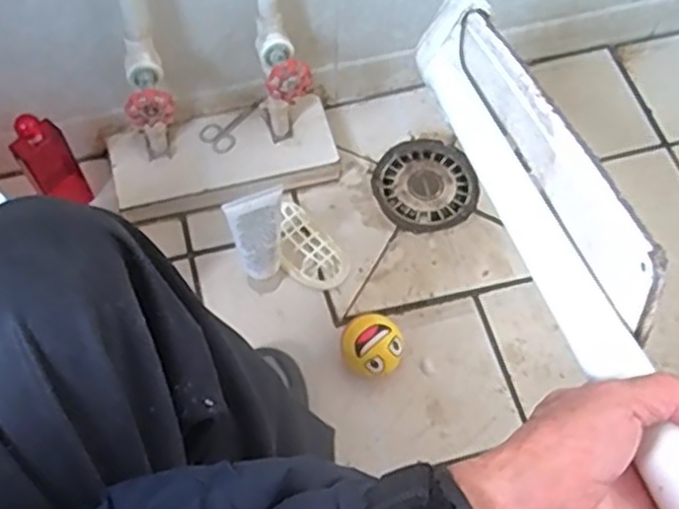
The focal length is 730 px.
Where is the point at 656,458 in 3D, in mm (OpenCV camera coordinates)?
(149, 96, 351)

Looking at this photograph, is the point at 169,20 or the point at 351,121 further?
the point at 351,121

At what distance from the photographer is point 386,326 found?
0.754 m

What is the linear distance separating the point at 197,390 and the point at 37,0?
0.471 metres

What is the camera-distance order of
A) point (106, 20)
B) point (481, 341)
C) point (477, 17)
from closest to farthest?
point (477, 17) → point (106, 20) → point (481, 341)

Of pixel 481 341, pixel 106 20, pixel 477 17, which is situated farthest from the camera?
pixel 481 341

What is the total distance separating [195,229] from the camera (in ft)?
2.825

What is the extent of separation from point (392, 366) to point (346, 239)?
180 mm

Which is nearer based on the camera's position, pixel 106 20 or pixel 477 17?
pixel 477 17

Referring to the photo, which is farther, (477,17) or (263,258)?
(263,258)

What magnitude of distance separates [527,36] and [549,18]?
3.3 cm

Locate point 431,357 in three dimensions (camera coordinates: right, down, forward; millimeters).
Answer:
(100, 112, 799)

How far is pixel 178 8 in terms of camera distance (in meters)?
0.754

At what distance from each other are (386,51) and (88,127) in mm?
368

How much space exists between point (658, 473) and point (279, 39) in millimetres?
564

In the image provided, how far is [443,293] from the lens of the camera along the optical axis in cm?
83.5

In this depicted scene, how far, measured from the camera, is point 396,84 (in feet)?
3.119

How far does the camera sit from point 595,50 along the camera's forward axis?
0.984 m

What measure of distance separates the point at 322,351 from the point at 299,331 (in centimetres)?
3.5

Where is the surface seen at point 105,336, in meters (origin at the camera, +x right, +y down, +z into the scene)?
(-0.110, 0.039, 0.340)

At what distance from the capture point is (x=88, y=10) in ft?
2.328

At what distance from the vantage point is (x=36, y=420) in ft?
1.053

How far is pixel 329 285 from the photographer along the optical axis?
83.1 cm
